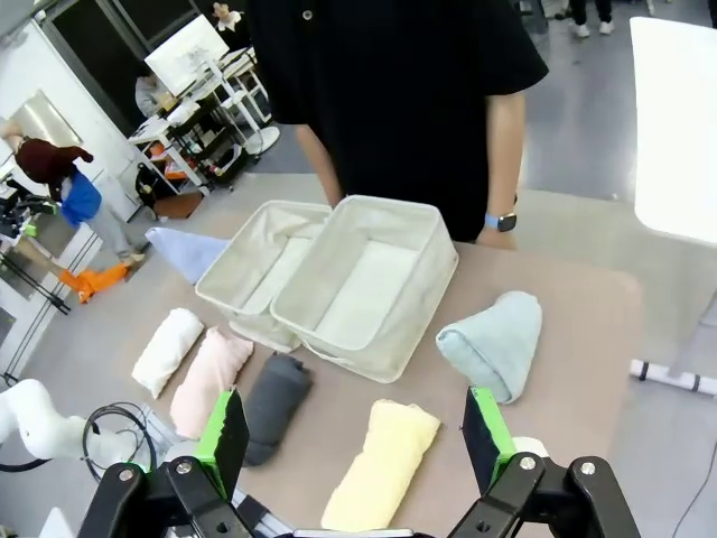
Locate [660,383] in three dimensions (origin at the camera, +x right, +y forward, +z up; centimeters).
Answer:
(107.1, 113.0, -37.5)

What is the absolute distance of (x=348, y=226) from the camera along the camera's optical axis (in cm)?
81.0

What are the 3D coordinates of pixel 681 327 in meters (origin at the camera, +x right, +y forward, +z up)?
(1.248, 1.212, -0.191)

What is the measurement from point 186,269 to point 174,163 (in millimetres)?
2649

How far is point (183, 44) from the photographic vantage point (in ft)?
8.78

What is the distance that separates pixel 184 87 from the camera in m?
2.82

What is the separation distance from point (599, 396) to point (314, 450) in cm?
46.6

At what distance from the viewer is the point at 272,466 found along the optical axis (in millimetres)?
654

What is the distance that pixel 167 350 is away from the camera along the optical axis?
85.8 cm

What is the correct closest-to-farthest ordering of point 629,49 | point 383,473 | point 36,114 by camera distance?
point 383,473 < point 629,49 < point 36,114

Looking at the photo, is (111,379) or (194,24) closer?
(111,379)

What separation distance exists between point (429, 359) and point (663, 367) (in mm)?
1106

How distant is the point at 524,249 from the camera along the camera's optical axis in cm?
174.9

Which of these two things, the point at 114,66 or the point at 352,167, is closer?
the point at 352,167

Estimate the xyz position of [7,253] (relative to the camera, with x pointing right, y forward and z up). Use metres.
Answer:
(-3.321, 2.788, 0.231)

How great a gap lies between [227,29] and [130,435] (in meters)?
3.82

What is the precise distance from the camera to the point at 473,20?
0.50 meters

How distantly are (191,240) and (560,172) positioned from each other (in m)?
1.83

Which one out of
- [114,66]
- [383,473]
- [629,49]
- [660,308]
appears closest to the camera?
[383,473]

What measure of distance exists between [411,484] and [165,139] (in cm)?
312.7

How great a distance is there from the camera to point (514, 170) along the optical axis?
27.45 inches

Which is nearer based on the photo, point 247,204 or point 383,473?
point 383,473

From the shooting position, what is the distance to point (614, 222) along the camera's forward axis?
161.5 centimetres
